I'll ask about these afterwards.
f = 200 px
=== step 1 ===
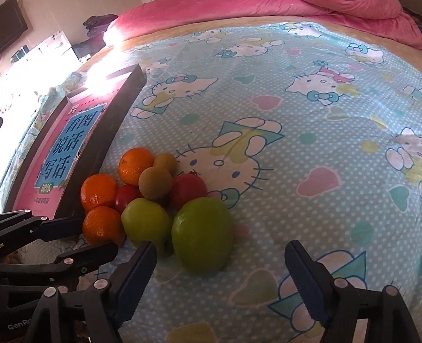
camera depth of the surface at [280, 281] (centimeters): 10.3
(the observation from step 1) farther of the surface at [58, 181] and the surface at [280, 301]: surface at [58, 181]
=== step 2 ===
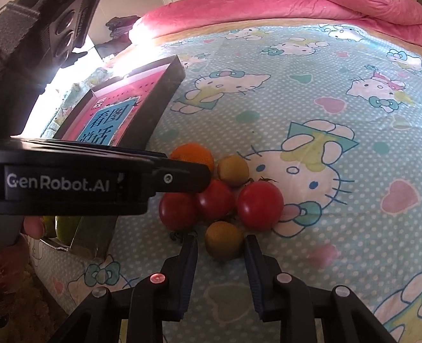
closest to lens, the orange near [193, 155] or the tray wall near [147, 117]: orange
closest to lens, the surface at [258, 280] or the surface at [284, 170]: surface at [258, 280]
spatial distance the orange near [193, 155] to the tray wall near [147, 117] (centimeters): 9.9
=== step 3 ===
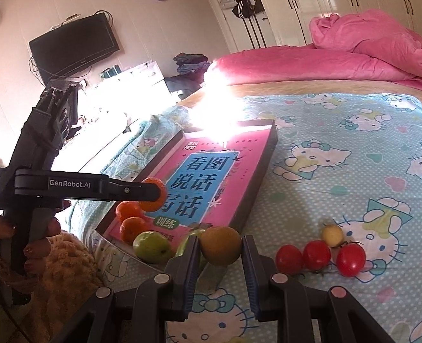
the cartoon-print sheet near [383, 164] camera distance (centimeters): 20.1
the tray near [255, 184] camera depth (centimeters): 24.8
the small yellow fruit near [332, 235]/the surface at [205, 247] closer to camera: surface at [205, 247]
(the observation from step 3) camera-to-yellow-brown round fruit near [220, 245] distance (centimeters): 10.3
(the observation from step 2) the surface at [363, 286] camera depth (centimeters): 7.0
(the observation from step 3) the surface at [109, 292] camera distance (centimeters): 6.2
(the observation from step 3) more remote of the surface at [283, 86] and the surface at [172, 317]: surface at [283, 86]
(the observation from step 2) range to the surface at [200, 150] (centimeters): 14.7
